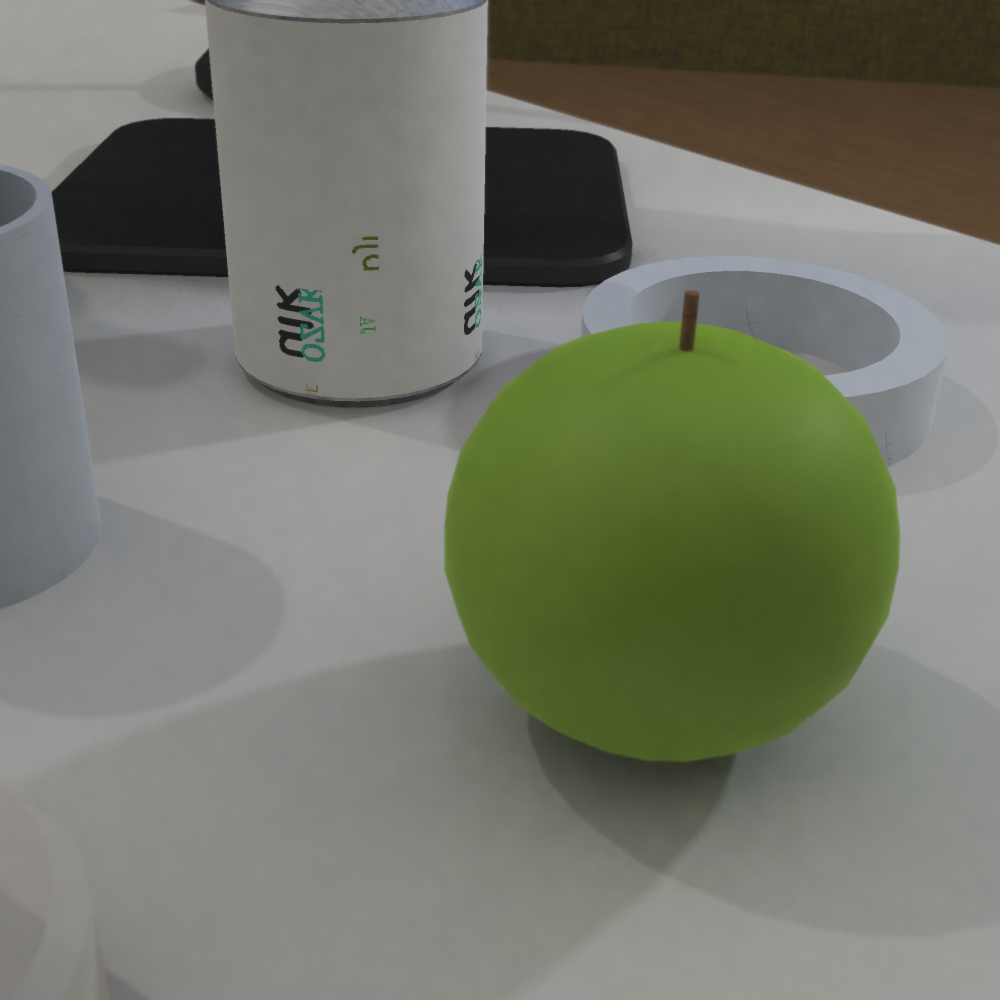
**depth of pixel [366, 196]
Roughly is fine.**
344 mm

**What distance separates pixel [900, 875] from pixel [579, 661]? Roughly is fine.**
69 mm

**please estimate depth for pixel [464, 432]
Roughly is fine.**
367 mm

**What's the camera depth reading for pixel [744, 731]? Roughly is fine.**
225 mm

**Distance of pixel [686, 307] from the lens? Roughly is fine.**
225 mm

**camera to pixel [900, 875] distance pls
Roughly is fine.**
230 mm

